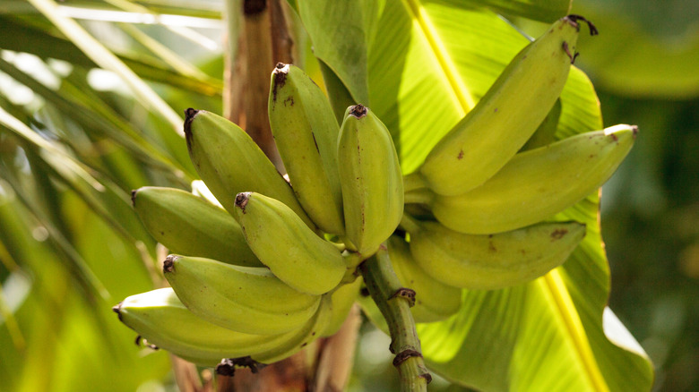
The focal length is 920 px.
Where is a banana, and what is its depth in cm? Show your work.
Position in the image: (537, 183)
Edges: (444, 225), (637, 130)
Span in pixels = √((637 − 444)² + (225 − 130)²) = 215 px
Real span ≈ 14.3 cm
Distance from the camera = focal length × real span / span in pixels = 920 × 14.3 / 215 = 61.2 cm
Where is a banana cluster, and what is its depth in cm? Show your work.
Position in the image: (354, 208)
Edges: (114, 309), (634, 126)
Span in pixels = √((634 − 114)² + (309 − 126)²) = 551 px
Real span ≈ 35.6 cm
Distance from the camera = focal length × real span / span in pixels = 920 × 35.6 / 551 = 59.4 cm
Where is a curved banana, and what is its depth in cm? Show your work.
Position in the image: (194, 330)
Edges: (113, 309), (297, 339)
Span in pixels = √((297 − 113)² + (339 − 309)²) = 186 px
Real span ≈ 11.8 cm
Distance from the camera = focal length × real span / span in pixels = 920 × 11.8 / 186 = 58.4 cm
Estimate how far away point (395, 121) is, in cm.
78.7
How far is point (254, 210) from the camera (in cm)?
52.4
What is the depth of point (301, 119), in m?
0.580
